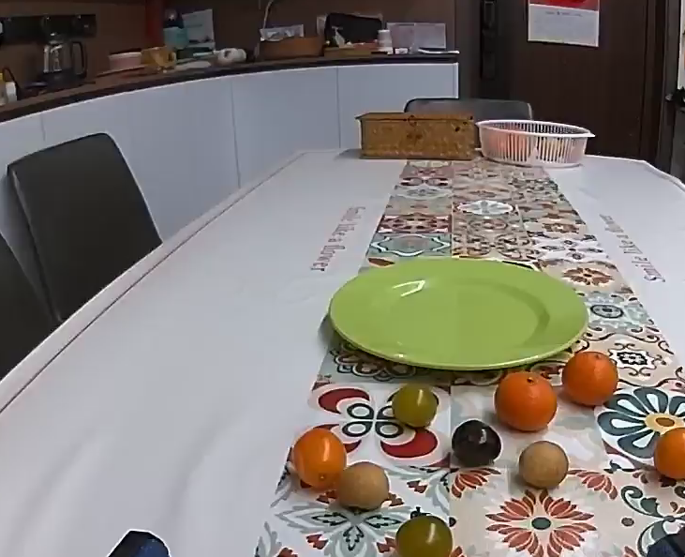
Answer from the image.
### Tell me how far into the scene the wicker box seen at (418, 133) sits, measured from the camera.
126.9 cm

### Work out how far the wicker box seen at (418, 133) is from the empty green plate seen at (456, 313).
84.3 cm

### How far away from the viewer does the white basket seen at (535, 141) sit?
116.2 cm

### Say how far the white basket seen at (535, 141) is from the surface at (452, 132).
18.9 cm

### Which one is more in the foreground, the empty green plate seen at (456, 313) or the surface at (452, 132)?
The empty green plate seen at (456, 313)

